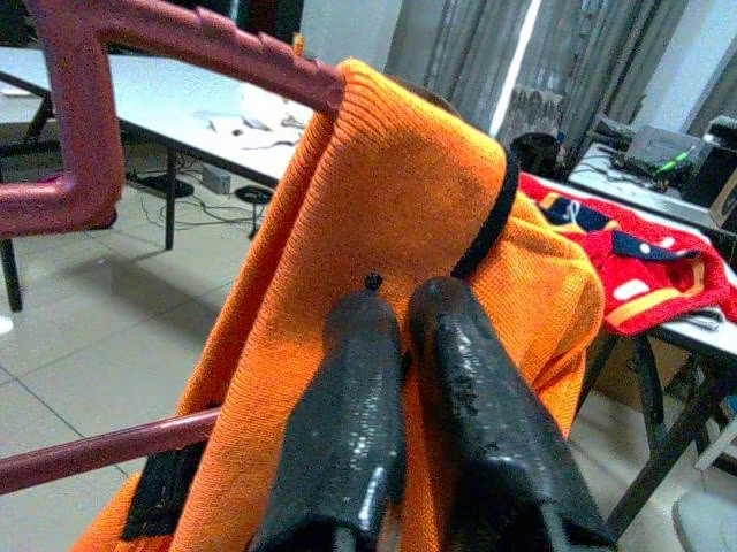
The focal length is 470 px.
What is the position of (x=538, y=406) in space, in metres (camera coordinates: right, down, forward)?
(0.023, 0.018, 0.062)

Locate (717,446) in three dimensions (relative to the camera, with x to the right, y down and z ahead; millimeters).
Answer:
(921, 455, 1209)

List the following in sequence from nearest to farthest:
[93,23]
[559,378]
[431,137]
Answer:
1. [93,23]
2. [431,137]
3. [559,378]

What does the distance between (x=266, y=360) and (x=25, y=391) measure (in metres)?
1.247

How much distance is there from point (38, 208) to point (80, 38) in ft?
0.092

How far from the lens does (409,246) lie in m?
0.103

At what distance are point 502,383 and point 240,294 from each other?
0.218 ft

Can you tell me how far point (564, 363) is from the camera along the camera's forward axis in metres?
0.131

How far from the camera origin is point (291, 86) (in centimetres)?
8.2

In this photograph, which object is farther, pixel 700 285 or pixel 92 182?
pixel 700 285

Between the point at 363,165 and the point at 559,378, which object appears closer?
the point at 363,165

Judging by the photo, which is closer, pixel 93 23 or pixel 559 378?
pixel 93 23

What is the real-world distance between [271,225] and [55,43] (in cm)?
4.8

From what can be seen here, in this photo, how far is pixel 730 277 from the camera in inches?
31.80

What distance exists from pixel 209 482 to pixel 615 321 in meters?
0.621

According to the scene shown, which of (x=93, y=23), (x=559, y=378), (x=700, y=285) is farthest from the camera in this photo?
(x=700, y=285)

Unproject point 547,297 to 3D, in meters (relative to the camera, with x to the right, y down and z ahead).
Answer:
(0.047, 0.006, 0.120)

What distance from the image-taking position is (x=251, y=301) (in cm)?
10.7

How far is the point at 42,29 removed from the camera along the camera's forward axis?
6.7 cm

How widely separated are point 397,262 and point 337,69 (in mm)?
42

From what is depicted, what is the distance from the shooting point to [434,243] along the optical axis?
0.345 ft

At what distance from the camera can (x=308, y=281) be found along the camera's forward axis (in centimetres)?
9.8

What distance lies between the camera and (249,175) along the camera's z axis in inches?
31.35
